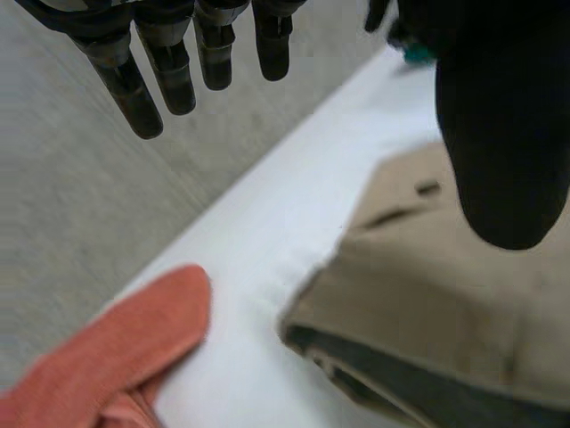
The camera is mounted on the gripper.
Question: From the camera, how far is point (160, 98) in cm? Number only.
Answer: 64.1

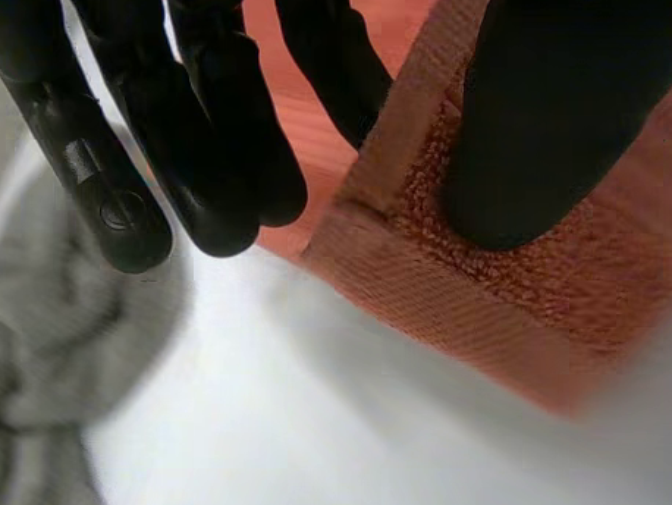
Question: From the camera, how far is point (558, 442) in cm? Number only.
Answer: 16.7

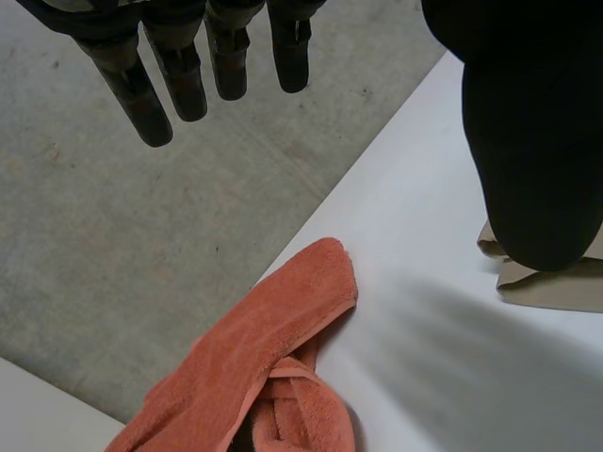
Question: From the camera, how far is point (545, 357) in cm? Number only.
Answer: 19.9

